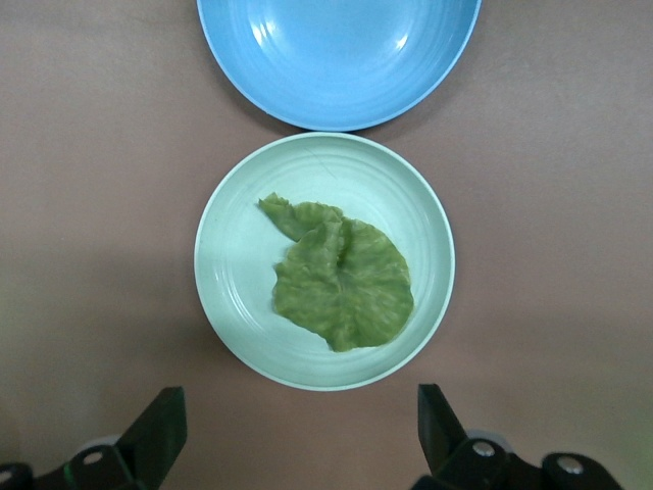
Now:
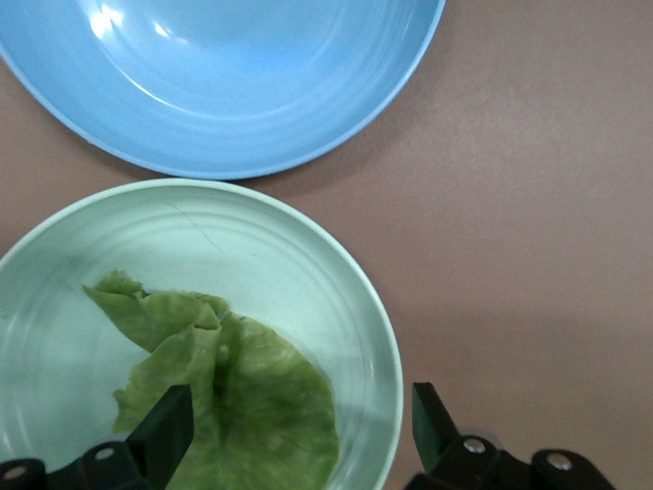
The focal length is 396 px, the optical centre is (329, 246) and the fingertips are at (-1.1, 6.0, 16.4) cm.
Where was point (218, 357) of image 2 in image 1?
[338, 243]
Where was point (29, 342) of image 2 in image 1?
[225, 237]
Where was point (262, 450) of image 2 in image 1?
[367, 297]
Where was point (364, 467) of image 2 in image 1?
[431, 309]
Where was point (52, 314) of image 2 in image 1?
[238, 220]
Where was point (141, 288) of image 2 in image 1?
[289, 203]
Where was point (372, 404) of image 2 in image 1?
[435, 274]
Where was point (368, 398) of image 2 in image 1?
[432, 270]
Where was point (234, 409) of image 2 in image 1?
[349, 273]
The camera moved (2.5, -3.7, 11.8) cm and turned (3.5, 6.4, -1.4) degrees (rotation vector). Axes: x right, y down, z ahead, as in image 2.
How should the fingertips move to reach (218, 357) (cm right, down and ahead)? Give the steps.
In image 1: (338, 243)
Lens distortion: small
Corrected for the turn = (338, 243) rotated by (-3.5, -6.4, 1.4) degrees = (293, 267)
Shift in y = 267 - 357 = -90 px
Pixels from centre = 267 - 246 = 21 px
Depth = (focal length * move down - pixels from centre * move ahead) / shift = (396 * (-3.7) - 21 * 11.8) / (-90) = (-1465.2 - 247.8) / (-90) = -1713 / (-90) = 19.0 cm
Right of the camera = (x - centre x) * depth / focal length = (218 - 329) * 19.0 / 396 = -5.3 cm
Down from the camera = (y - centre y) * depth / focal length = (357 - 246) * 19.0 / 396 = 5.3 cm
Offset = (right, down, depth) - fingertips = (-5.3, 5.3, 19.0) - (-1.1, 6.0, 16.4) = (-4.2, -0.7, 2.6) cm
If I closed now, would that point be between the fingertips? no
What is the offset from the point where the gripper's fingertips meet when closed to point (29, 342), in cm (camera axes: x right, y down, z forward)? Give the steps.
In image 1: (225, 237)
Lens distortion: small
Corrected for the turn = (225, 237) rotated by (-3.5, -6.4, 1.4) degrees = (176, 258)
Shift in x = 176 - 29 = 147 px
Pixels from centre = 176 - 329 = -153 px
Depth = (focal length * move right - pixels from centre * move ahead) / shift = (396 * 2.5 - (-153) * 11.8) / 147 = (990 - (-1805.4)) / 147 = 2795.4 / 147 = 19.0 cm
Right of the camera ~ -14.6 cm
Down from the camera ~ 4.7 cm
Offset = (right, down, depth) - fingertips = (-14.6, 4.7, 19.0) - (-1.1, 6.0, 16.4) = (-13.5, -1.3, 2.6) cm
If I closed now, would that point be between the fingertips? no
